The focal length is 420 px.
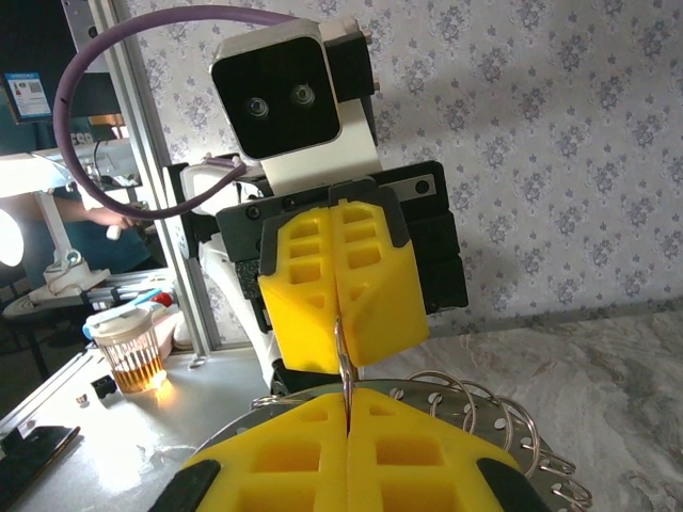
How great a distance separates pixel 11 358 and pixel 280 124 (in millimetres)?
2580

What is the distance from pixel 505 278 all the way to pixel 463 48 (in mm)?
384

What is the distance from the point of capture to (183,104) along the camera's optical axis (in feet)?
2.180

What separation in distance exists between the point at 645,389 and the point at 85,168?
103.8 centimetres

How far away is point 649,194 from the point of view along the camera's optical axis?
674mm

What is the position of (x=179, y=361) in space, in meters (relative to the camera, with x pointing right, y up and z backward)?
(-0.300, -0.193, -0.764)

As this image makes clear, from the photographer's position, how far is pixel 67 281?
1146 millimetres

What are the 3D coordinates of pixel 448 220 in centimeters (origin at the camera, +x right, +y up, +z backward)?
(4.7, 1.6, -18.3)

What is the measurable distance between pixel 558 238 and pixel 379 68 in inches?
16.12

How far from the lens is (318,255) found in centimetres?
13.4

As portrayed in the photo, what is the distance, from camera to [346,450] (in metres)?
0.067

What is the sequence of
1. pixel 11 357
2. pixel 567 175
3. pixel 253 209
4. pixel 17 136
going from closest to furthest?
pixel 253 209 → pixel 567 175 → pixel 17 136 → pixel 11 357

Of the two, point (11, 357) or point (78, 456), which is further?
point (11, 357)

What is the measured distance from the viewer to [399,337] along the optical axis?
12.3cm

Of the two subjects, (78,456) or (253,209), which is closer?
(253,209)

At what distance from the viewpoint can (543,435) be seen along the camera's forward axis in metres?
0.477

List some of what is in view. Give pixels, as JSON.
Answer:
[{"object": "keyring", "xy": [438, 373]}]

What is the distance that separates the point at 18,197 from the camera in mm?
1011
